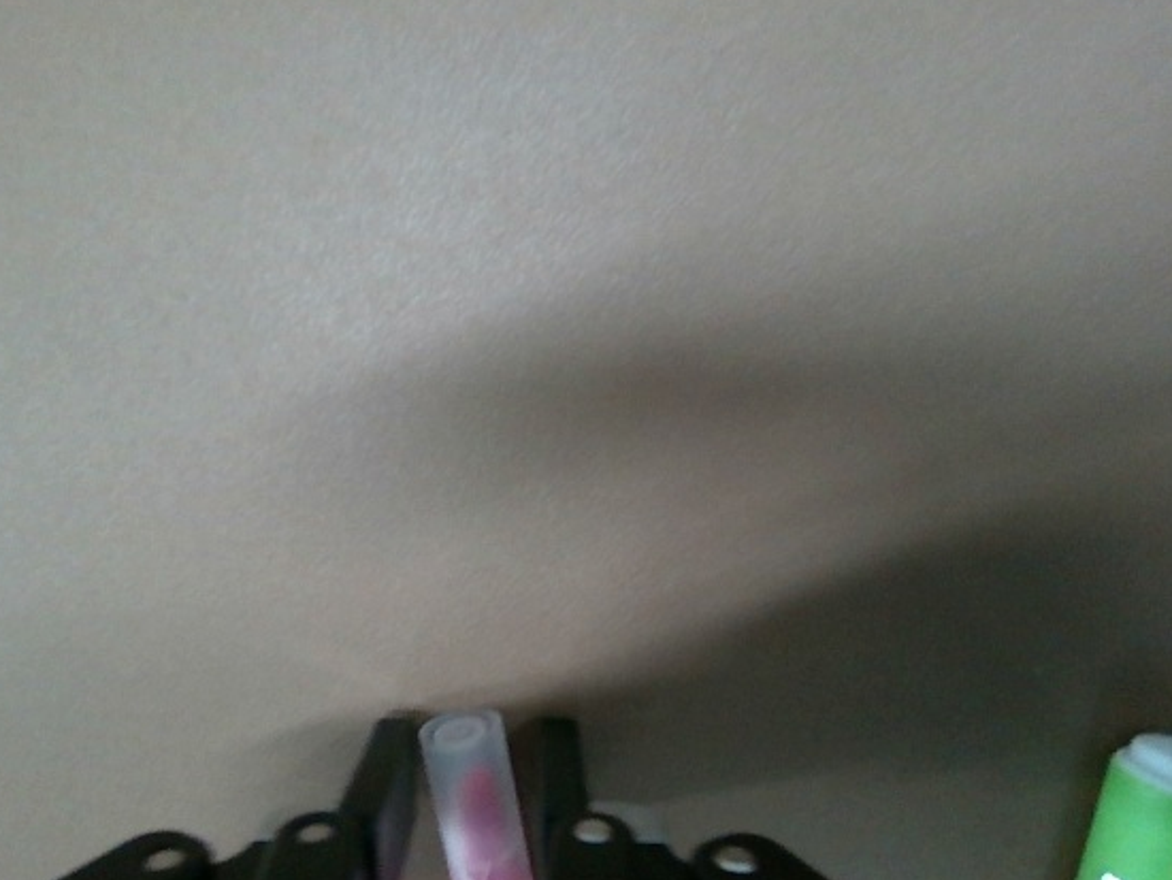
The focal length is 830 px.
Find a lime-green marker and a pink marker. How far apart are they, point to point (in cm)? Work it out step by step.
Lime-green marker: at (1124, 857), depth: about 14.0 cm
Pink marker: at (478, 836), depth: about 15.1 cm
Gap across the image: about 11.0 cm
Depth gap = 15.1 - 14.0 = 1.1 cm
Total distance = sqrt(gap across the image^2 + depth gap^2) = sqrt(11.0^2 + 1.1^2) = 11.1 cm
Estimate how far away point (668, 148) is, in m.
0.13
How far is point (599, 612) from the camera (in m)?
0.15
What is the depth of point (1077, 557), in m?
0.14
